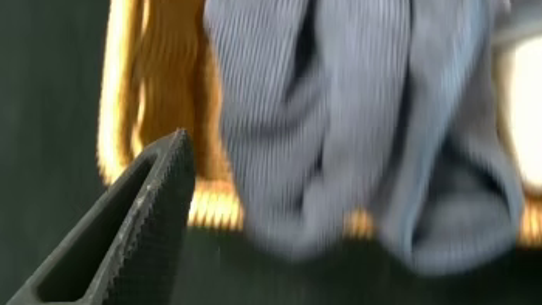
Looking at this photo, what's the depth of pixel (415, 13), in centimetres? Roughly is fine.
about 15 cm
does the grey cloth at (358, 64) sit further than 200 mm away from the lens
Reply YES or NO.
NO
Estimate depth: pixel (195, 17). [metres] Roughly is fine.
about 0.23 m
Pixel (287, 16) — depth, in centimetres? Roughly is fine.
about 16 cm
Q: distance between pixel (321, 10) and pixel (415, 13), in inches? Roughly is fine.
about 1 in
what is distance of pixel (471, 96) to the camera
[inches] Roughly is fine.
about 6 in
